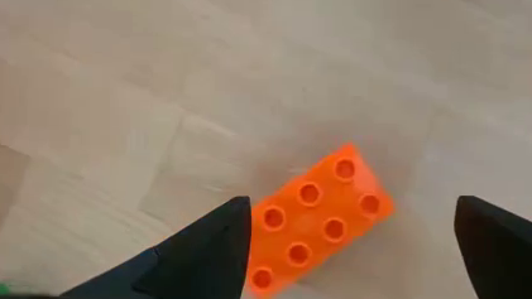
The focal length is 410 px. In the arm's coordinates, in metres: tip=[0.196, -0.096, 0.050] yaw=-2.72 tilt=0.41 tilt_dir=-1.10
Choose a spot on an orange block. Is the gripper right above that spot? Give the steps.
Orange block: pixel (315, 220)
Spot straight below the gripper: (346, 200)
Gap right in the picture ≈ -0.011 m
Gap up in the picture ≈ -0.007 m
Picture right, in the arm's axes = (cos(yaw), sin(yaw)) = (cos(-2.72), sin(-2.72)) = (-0.912, -0.409)
Picture up, in the arm's axes = (-sin(yaw), cos(yaw)) = (0.409, -0.912)
Move = gap right × picture right + gap up × picture up = -0.011 × (-0.912, -0.409) + (-0.007) × (0.409, -0.912) = (0.007, 0.011) m
Goal = tip + move = (0.196, -0.096) + (0.007, 0.011) = (0.203, -0.085) m
Distance to move = √(0.007² + 0.011²) = 0.013 m
Lined up (within 0.02 m)? 0.013 < 0.02, so yes
